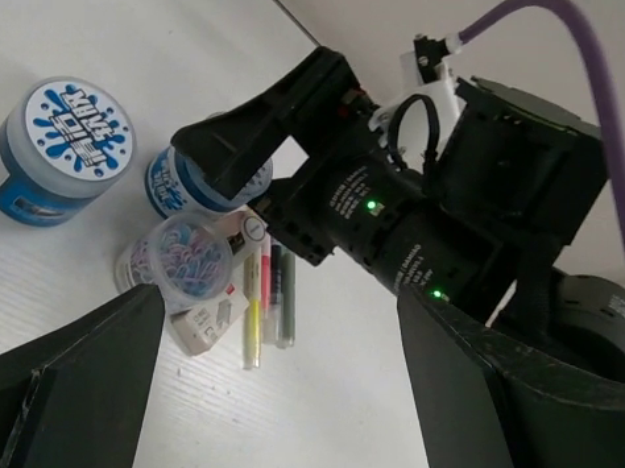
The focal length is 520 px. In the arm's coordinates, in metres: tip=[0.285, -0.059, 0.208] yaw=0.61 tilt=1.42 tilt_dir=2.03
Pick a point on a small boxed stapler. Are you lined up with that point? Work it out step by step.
Small boxed stapler: pixel (203, 323)
Where the gripper would land if it went straight down: (29, 391)
Error right in the picture ≈ 0.099 m
Error up in the picture ≈ 0.056 m
Picture right, in the arm's axes = (cos(yaw), sin(yaw)) = (cos(0.61), sin(0.61)) = (0.820, 0.573)
Picture up, in the arm's axes = (-sin(yaw), cos(yaw)) = (-0.573, 0.820)
Move = error right * picture right + error up * picture up = 0.099 * (0.820, 0.573) + 0.056 * (-0.573, 0.820) = (0.049, 0.103) m
Goal = tip + move = (0.285, -0.059) + (0.049, 0.103) = (0.334, 0.044) m
Distance to move = sqrt(0.049^2 + 0.103^2) = 0.114 m
Lined up (within 0.02 m)? 0.114 >= 0.02, so no
